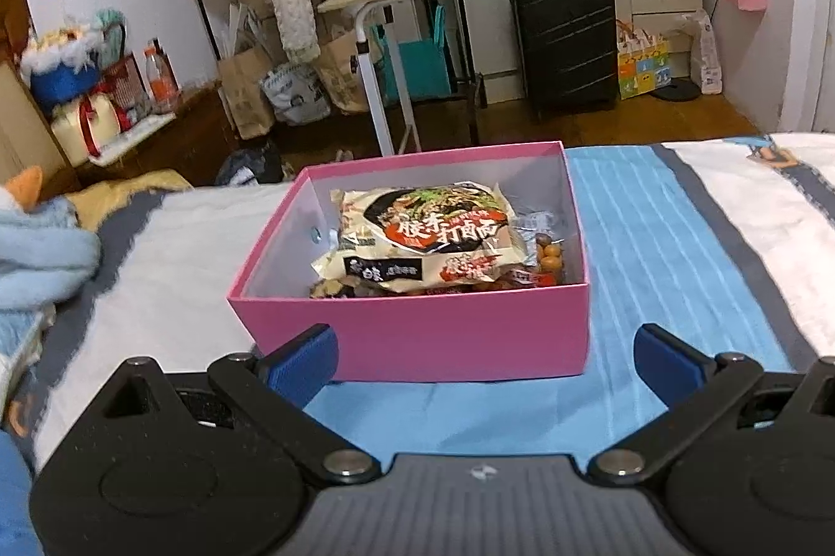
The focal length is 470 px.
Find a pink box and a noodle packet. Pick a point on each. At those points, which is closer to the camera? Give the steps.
Pink box: at (500, 333), depth: about 32.6 cm
Noodle packet: at (421, 238), depth: about 36.1 cm
Depths: 32.6 < 36.1
Answer: pink box
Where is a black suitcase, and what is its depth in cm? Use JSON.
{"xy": [566, 19], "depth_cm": 145.5}
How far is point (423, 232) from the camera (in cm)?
36.7
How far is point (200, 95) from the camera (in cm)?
103.0
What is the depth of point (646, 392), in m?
0.33
